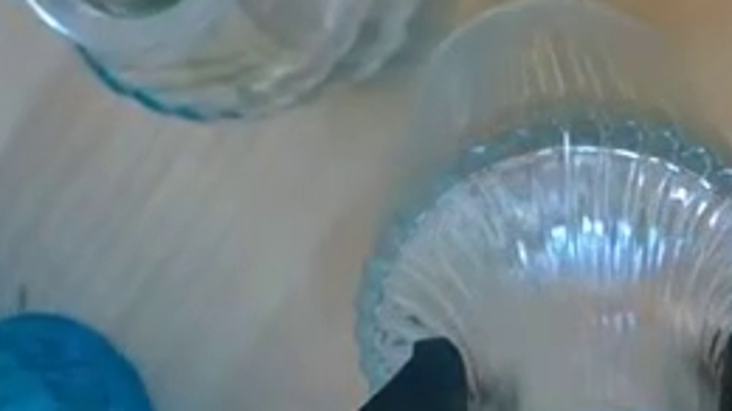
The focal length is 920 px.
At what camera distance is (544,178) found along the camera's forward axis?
0.100 m

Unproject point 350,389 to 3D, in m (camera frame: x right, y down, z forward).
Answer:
(-0.003, 0.049, 0.244)

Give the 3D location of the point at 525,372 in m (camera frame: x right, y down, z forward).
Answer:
(0.016, 0.017, 0.091)

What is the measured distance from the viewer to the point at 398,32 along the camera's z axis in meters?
0.203

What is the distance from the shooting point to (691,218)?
0.097 metres

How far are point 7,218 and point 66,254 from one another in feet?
0.064

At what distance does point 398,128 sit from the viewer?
22.6 cm

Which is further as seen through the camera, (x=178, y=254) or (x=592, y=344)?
(x=178, y=254)

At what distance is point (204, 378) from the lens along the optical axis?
0.844 ft

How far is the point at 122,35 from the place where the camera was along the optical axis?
0.141 m

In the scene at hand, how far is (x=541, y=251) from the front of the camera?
0.321 ft

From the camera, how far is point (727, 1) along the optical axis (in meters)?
0.196

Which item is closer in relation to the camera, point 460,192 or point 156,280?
point 460,192

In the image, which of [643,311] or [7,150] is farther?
[7,150]

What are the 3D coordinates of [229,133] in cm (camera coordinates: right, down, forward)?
(-3.3, -1.8, 24.0)

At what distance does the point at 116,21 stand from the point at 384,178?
0.331ft

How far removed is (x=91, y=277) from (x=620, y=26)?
0.156 metres

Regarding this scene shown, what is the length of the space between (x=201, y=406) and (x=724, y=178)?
0.626ft

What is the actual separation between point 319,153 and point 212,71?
0.089 m

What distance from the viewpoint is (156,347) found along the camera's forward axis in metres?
0.260
